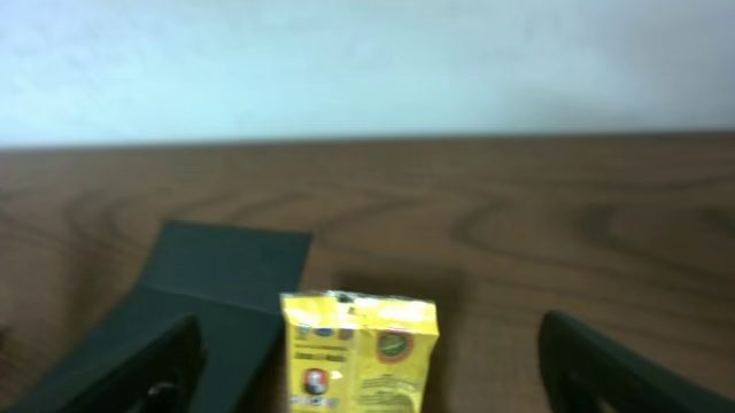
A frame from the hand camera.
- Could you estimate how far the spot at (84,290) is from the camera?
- about 43 centimeters
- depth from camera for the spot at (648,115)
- about 29 centimeters
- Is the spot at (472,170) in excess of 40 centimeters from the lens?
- no
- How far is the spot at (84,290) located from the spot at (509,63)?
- about 51 centimeters
